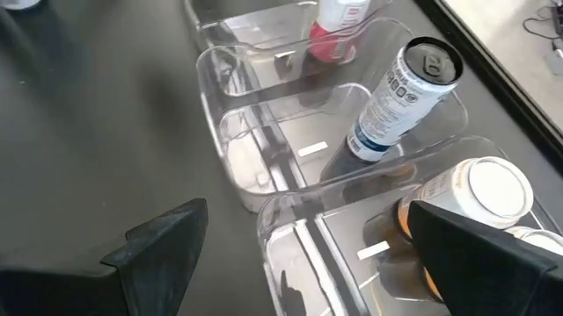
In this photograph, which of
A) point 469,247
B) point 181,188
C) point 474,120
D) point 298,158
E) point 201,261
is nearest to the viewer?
point 469,247

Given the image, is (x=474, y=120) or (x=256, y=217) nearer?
(x=256, y=217)

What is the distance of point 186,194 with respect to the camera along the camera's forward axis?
33.8 centimetres

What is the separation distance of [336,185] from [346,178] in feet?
0.038

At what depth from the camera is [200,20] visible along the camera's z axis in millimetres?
462

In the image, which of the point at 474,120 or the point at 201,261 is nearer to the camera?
the point at 201,261

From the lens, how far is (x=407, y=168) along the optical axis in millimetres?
371

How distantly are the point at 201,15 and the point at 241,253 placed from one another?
0.384 metres

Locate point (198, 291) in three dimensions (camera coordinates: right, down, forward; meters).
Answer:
(-0.089, 0.138, 0.296)

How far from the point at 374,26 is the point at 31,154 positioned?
1.484 feet

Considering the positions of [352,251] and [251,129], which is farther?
[251,129]

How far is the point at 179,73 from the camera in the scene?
0.412m

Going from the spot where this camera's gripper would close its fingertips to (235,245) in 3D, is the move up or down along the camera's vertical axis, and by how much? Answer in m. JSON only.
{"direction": "down", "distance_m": 0.078}

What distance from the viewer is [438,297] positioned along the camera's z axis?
1.005 ft

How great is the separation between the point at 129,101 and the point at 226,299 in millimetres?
284

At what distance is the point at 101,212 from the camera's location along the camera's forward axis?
319 mm

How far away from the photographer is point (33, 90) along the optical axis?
0.374 metres

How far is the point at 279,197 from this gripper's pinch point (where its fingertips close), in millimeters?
132

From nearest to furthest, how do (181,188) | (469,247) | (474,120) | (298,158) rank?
(469,247) → (181,188) → (298,158) → (474,120)

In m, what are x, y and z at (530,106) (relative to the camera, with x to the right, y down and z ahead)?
(0.383, -0.082, 0.436)

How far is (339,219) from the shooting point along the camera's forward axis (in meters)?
0.343

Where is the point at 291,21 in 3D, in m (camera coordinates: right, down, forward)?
(0.014, -0.234, 0.481)

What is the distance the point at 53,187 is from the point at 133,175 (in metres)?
0.087

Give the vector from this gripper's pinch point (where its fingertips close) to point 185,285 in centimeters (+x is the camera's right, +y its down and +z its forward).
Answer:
(-4.1, 2.1, -2.0)

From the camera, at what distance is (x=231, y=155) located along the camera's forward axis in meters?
0.364

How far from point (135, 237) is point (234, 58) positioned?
0.284m

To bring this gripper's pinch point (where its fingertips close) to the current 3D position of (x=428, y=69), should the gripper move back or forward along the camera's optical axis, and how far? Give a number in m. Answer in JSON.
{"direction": "forward", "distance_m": 0.133}
